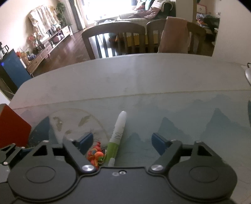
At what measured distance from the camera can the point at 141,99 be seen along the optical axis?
0.25 m

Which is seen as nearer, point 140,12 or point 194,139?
point 194,139

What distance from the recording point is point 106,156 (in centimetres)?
17.3

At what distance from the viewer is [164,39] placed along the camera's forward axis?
2.216 feet

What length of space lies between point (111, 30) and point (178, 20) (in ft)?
1.50

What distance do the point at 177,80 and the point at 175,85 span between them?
0.072ft

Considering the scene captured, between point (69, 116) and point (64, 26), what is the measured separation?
430.9 cm

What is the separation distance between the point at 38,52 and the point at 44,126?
9.799 ft

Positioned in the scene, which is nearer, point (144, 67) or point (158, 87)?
point (158, 87)

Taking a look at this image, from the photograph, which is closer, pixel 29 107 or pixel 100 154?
pixel 100 154

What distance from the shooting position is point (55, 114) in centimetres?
26.8

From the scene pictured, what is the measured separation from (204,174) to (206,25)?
3.42 meters

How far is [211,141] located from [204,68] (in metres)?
0.23

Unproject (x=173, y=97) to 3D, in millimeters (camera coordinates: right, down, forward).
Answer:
(114, -24, 242)

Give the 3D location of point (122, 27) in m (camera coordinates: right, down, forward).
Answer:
(-0.005, -0.517, 0.627)

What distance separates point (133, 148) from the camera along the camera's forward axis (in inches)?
7.66

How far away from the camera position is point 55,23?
8.316ft

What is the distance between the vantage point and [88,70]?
0.35 m

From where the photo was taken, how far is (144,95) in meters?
0.26

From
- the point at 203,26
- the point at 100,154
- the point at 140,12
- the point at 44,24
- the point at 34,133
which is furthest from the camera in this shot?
the point at 44,24

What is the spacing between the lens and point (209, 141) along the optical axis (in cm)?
17.1

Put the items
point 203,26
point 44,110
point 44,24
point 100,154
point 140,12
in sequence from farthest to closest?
point 44,24 > point 203,26 > point 140,12 > point 44,110 > point 100,154

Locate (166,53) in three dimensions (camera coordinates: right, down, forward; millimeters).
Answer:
(147, -183, 346)
